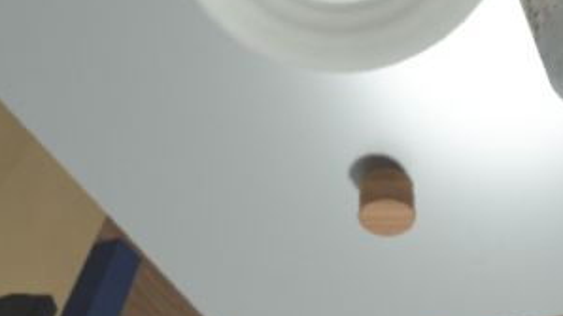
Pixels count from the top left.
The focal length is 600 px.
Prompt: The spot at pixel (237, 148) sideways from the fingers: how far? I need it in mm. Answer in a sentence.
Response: I'd say 56 millimetres to the left.

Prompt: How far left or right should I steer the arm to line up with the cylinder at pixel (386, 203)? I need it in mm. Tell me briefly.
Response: Approximately 32 millimetres to the right.

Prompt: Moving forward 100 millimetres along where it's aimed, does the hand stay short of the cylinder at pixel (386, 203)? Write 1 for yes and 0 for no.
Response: 1

